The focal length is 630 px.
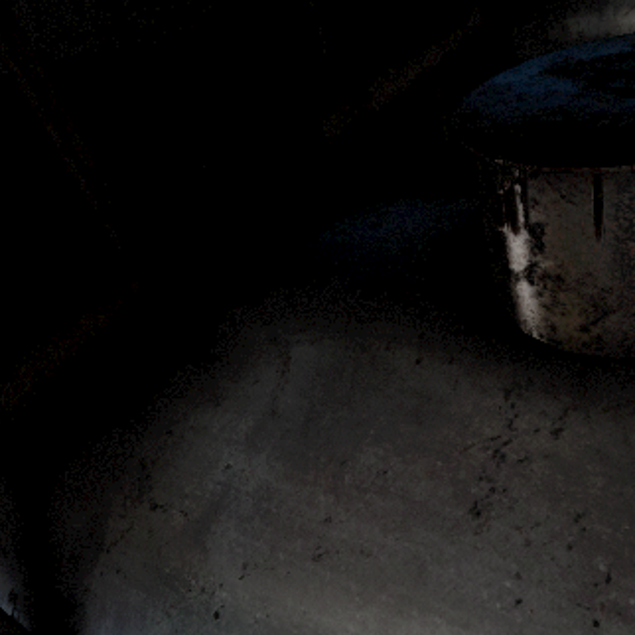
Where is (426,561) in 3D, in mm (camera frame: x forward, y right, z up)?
(1308, 240, -535)

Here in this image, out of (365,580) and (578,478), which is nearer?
(578,478)

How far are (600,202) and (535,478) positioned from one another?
1.89 ft

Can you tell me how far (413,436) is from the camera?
4.83 feet

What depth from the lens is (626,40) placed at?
5.25ft

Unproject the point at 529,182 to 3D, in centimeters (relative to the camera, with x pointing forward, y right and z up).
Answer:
(126, 43, 27)

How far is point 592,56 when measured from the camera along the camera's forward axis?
1574 millimetres

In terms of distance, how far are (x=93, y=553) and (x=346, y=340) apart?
0.96 meters

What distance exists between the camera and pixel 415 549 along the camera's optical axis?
133 cm

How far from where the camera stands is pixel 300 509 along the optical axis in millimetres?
1535

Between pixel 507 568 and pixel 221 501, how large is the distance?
790 mm

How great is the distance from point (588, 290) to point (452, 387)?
1.31 ft

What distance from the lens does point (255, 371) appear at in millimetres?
1851

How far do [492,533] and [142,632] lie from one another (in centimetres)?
101

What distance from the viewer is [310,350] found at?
1.80 m

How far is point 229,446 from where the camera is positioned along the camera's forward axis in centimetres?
174

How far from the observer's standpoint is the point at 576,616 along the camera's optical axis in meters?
1.10

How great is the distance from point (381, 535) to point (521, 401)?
447mm

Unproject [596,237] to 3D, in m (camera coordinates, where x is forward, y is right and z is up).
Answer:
(1.22, 0.56, 0.16)
